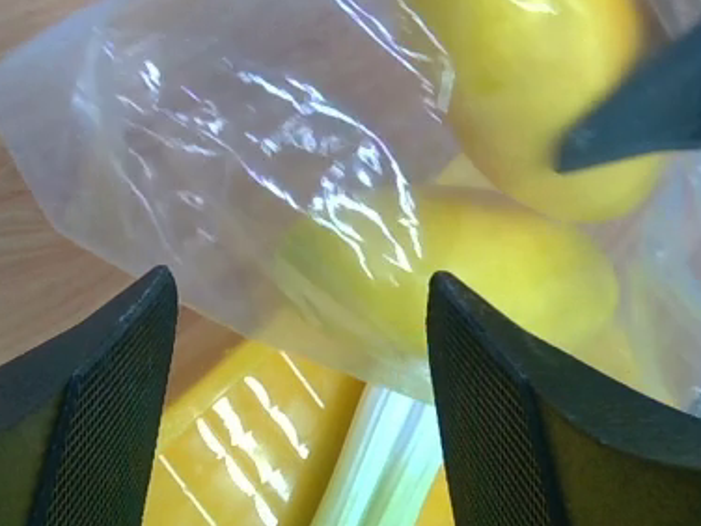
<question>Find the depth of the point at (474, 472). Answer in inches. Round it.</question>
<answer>5</answer>
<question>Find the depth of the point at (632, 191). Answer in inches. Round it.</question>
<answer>7</answer>
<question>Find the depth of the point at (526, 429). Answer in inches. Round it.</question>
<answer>4</answer>
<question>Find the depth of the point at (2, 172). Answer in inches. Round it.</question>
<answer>14</answer>
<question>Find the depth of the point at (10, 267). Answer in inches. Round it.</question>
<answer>14</answer>
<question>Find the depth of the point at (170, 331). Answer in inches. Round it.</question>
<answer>6</answer>
